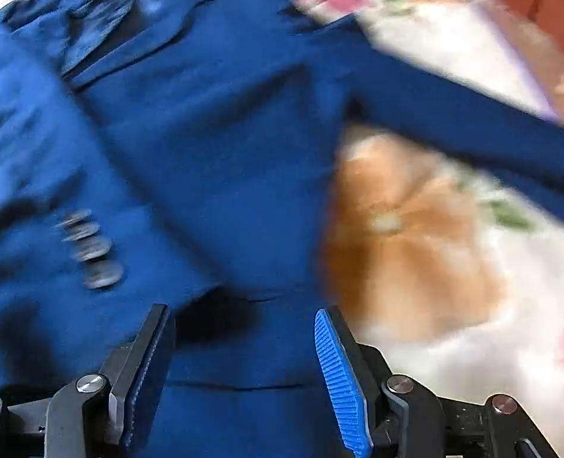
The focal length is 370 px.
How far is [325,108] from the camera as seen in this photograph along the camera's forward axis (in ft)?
0.866

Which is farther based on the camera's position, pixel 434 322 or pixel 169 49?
pixel 169 49

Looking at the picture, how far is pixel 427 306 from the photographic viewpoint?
203 millimetres

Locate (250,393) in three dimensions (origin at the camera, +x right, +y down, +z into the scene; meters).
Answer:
(-0.013, 0.075, 0.153)

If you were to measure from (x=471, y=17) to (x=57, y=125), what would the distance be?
55.5cm

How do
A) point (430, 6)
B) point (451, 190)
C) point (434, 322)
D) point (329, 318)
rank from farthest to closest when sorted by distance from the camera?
point (430, 6)
point (451, 190)
point (434, 322)
point (329, 318)

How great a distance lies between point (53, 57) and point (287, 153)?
26.5 cm

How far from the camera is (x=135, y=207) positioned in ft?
0.661

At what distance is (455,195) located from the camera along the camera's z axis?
25.8cm

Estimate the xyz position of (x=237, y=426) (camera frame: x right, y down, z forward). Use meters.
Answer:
(-0.018, 0.088, 0.143)

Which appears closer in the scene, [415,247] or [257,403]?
[257,403]

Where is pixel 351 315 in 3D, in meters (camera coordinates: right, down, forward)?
(0.039, 0.048, 0.193)

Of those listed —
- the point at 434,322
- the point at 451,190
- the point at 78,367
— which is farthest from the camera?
the point at 451,190

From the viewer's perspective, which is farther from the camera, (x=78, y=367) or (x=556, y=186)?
(x=556, y=186)

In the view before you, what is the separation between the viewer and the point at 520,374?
17.9 cm

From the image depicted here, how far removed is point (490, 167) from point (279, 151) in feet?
0.599

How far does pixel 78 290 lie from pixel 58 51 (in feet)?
0.892

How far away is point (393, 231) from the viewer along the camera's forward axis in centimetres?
23.0

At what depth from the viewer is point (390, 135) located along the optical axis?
10.72 inches

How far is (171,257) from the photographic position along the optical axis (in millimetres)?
184

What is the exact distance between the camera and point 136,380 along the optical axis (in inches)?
2.88

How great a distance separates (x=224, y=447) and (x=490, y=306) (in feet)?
0.598

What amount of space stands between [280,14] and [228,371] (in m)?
0.369
